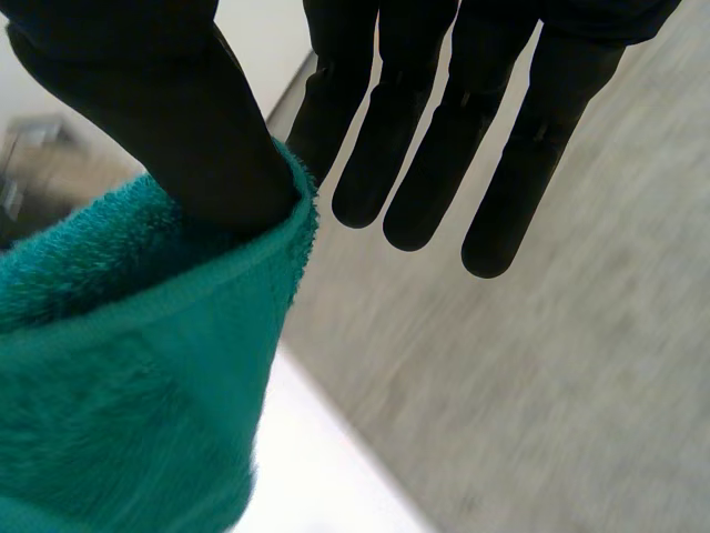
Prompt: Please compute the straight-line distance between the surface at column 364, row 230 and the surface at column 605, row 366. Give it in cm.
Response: 42.5 cm

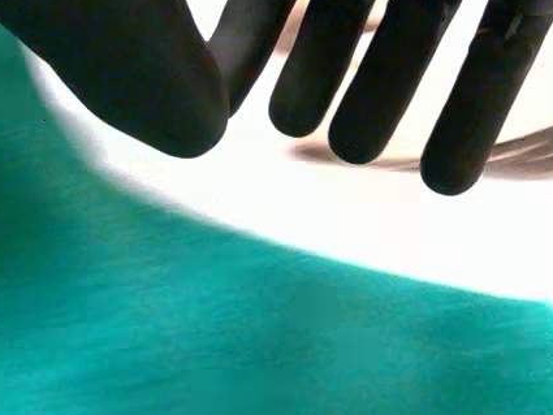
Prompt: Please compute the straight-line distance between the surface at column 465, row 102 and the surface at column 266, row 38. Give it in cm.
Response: 5.3 cm

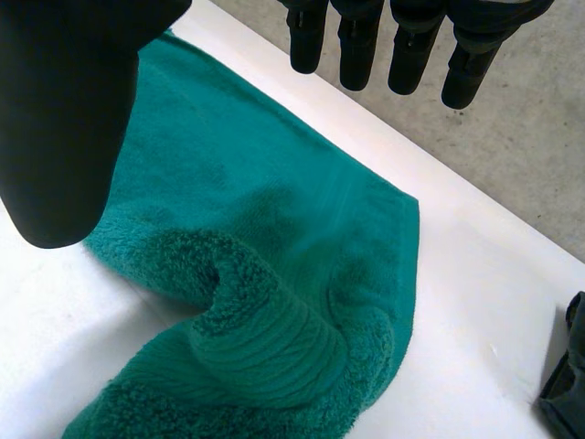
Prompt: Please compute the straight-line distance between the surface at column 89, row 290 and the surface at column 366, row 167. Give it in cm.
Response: 31.4 cm

